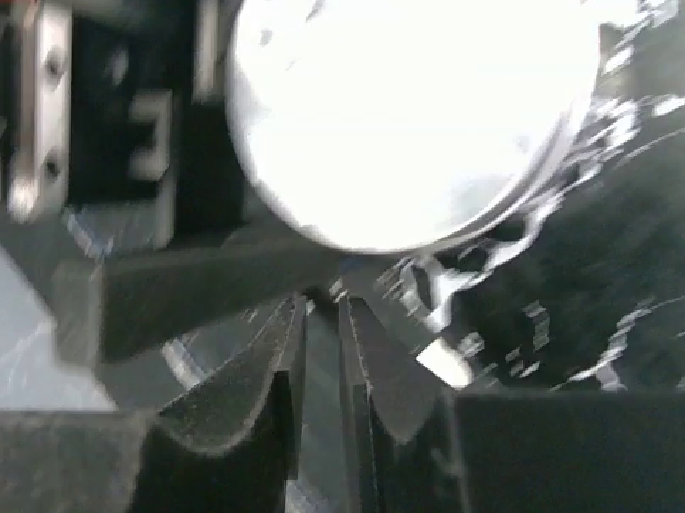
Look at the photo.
Operator: Compute the depth of the spot at pixel (640, 298) in camera coordinates. Answer in a sentence.
Robot: I'd say 17.5 cm.
Operator: Tell me if the spot at pixel (17, 390) is beyond 20 cm from the camera. (Y/N)
Robot: Y
Operator: Checking: how far is the spot at pixel (472, 43) from my camera right now? Tell me briefly.
Robot: Maybe 12.1 cm.
Operator: Please report the distance between the lens and the spot at pixel (495, 190). Answer in a sentence.
Robot: The spot at pixel (495, 190) sits about 12.4 cm away.
Operator: Along the viewing direction, how far away is the spot at pixel (404, 111)? Tell me briefly.
Robot: Looks like 13.0 cm.
